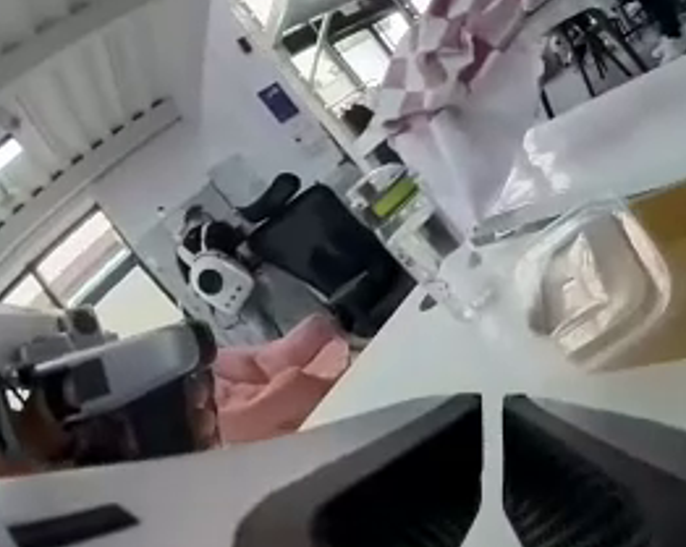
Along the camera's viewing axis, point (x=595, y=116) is 88 cm out.
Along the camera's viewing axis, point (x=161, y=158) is 399 cm out.
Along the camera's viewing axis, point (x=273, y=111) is 436 cm out.
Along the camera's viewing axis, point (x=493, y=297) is 38 cm out.
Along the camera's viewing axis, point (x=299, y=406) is 165 cm out.
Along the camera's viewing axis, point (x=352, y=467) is 8 cm out.
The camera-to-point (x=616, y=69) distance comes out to 227 cm.
